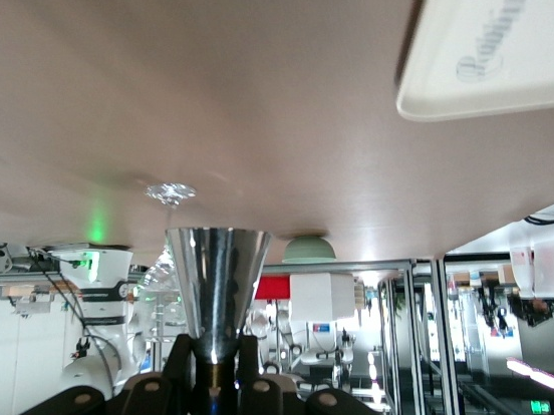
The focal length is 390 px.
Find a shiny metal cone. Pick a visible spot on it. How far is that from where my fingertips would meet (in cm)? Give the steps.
Where the fingertips would meet: pixel (215, 371), depth ≈ 16.4 cm
Shiny metal cone: pixel (218, 261), depth ≈ 13.1 cm
Forward = object depth − fingertip depth = 13.1 − 16.4 = -3.3 cm
Right of the fingertips ≈ 0.3 cm
Down from the fingertips ≈ -5.0 cm
Distance = √(forward² + right² + down²) = √((-3.3)² + 0.3² + (-5.0)²) = 6.0 cm
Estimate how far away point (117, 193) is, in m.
0.541
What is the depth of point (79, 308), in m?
1.051
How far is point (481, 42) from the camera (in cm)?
22.3
